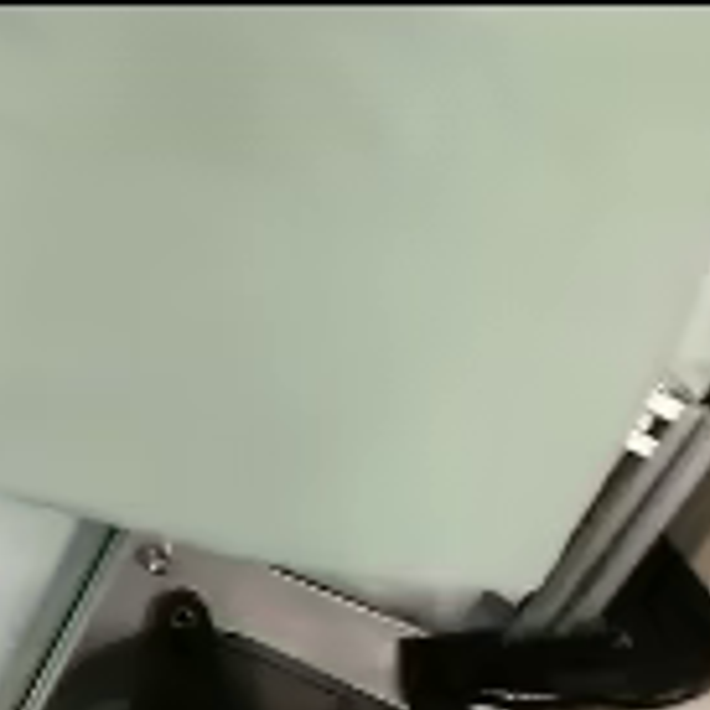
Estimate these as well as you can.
- What's the distance from my viewpoint to pixel x=557, y=261 (inches)? Just the number.
= 14
- In this picture, how far from the camera is pixel x=355, y=614 (inches)? Just the number.
= 16
- How far are pixel x=448, y=90 and pixel x=323, y=349 from each other (inches)? Just the number.
= 3
- How do pixel x=577, y=500 and pixel x=448, y=90 compare, which is closer to the camera?
= pixel x=448, y=90
